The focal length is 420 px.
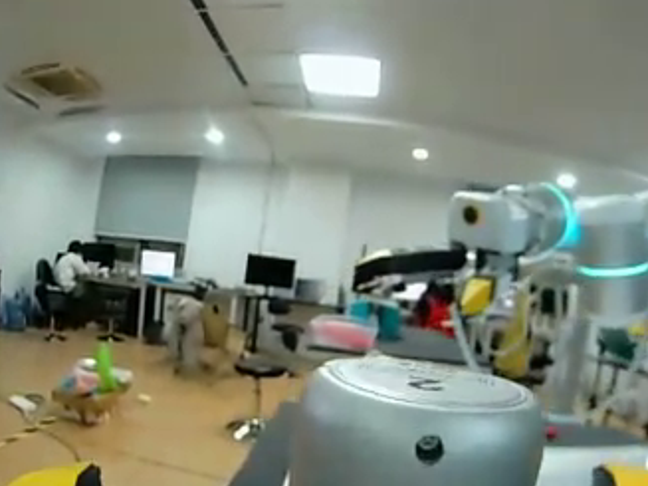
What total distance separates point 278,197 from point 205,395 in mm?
2806

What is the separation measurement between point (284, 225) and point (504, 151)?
2.70 m

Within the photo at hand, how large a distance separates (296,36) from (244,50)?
1.539 feet

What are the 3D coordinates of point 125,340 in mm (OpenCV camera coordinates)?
(-2374, 1092, 4512)

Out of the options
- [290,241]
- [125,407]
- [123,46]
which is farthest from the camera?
[290,241]

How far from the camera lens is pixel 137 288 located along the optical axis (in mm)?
4751

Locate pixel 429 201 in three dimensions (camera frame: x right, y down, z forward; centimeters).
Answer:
(129.5, -53.2, 510.3)

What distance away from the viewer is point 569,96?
275.1 centimetres

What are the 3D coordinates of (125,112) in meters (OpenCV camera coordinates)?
(-2.160, -1.468, 4.083)

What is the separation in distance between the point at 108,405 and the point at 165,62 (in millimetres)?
2630

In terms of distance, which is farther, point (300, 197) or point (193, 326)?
point (300, 197)

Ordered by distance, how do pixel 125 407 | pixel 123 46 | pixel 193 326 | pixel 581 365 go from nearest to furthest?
pixel 581 365 < pixel 125 407 < pixel 123 46 < pixel 193 326

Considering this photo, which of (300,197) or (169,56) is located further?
(300,197)

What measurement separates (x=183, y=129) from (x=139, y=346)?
8.172ft

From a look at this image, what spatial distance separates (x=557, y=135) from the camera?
347.0 cm

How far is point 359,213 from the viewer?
16.778 ft

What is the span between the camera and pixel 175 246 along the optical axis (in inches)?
202.11

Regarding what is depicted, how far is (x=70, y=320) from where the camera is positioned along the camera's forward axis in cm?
441.2

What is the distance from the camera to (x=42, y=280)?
14.301 feet

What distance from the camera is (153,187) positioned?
5223 mm

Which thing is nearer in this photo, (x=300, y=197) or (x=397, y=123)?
(x=397, y=123)

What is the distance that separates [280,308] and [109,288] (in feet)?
7.21

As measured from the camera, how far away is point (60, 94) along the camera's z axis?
354.9 cm
